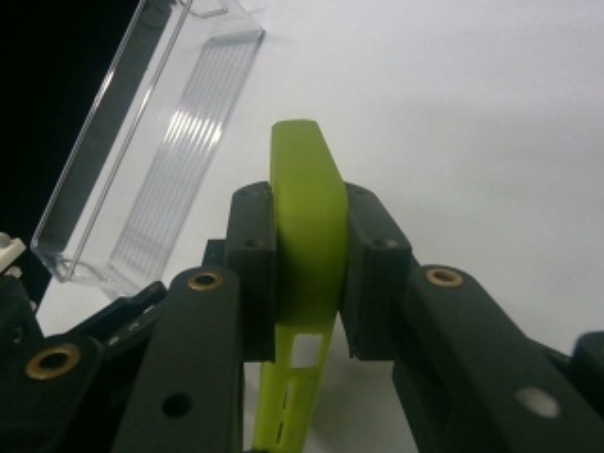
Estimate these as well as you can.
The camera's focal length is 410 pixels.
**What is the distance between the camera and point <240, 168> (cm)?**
31.6 centimeters

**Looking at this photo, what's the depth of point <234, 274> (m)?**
0.076 meters

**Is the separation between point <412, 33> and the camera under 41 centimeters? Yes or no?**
yes

